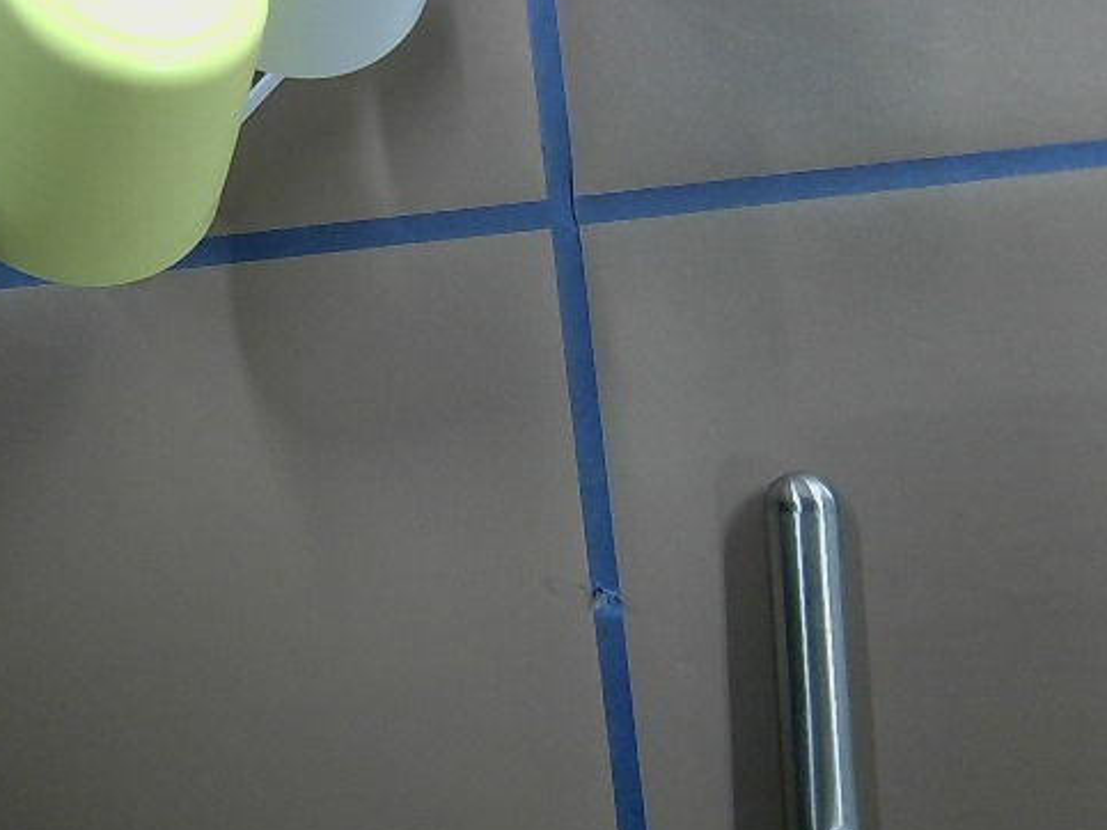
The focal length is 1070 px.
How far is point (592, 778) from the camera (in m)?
0.37
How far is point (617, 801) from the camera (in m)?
0.37
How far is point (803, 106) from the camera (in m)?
0.37
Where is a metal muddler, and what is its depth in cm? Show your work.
Position in the image: (814, 688)
Edge pixels: (782, 698), (851, 694)
Size in the image = √((851 − 782)² + (698 − 694)²) = 69 px
True size ≈ 2.2 cm
Depth = focal length × true size ÷ size in the image = 1070 × 2.2 ÷ 69 = 34.1 cm
